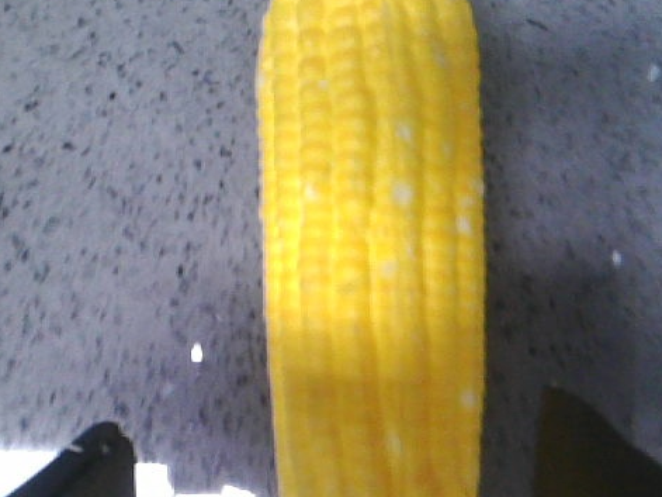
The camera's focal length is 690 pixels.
Q1. The corn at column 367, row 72 sideways from the fingers: how far?
A1. 5 mm to the right.

Q2. Does the TCP fall short of the corn after 20 mm along its heading? Answer yes or no.
A2. Yes.

